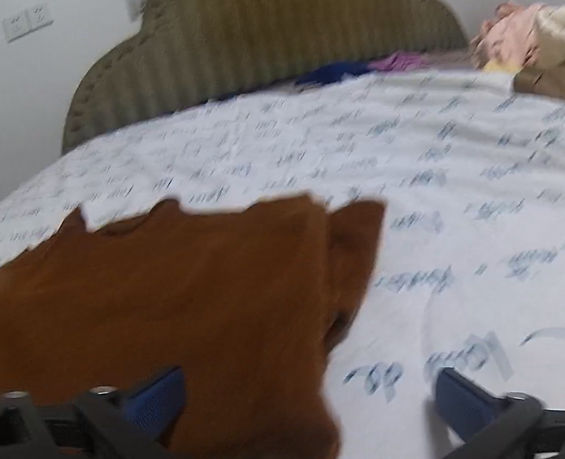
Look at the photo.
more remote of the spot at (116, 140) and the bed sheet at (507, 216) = The spot at (116, 140).
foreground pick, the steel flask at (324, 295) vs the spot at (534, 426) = Not in this picture.
